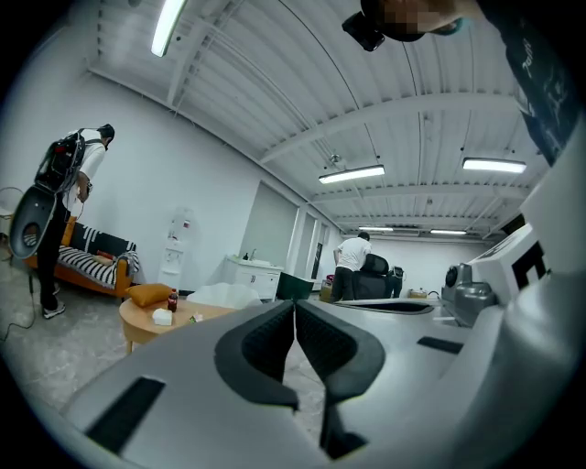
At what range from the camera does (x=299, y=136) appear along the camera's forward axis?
1.825m

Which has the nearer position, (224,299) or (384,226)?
(224,299)

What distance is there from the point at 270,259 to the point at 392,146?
320.4 cm

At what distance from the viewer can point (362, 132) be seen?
156.0 centimetres

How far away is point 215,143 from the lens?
1.957m

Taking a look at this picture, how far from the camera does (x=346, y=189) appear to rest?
3136 millimetres

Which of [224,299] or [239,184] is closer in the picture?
[224,299]

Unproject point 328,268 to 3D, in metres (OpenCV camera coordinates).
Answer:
(1.296, 1.243, 4.838)

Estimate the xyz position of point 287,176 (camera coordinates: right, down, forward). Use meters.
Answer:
(-0.124, -1.346, 3.048)

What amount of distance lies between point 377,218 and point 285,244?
10.119 feet

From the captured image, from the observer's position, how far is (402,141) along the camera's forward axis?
4.711ft

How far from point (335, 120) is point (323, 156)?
80.2 centimetres

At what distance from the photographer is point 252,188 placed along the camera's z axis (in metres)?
2.623

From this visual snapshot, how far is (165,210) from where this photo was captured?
1.530 m

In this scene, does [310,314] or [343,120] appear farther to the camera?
[343,120]

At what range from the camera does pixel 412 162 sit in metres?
1.703

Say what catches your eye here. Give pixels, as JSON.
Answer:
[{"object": "table", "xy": [137, 316]}]

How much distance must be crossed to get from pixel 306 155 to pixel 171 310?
2765 mm
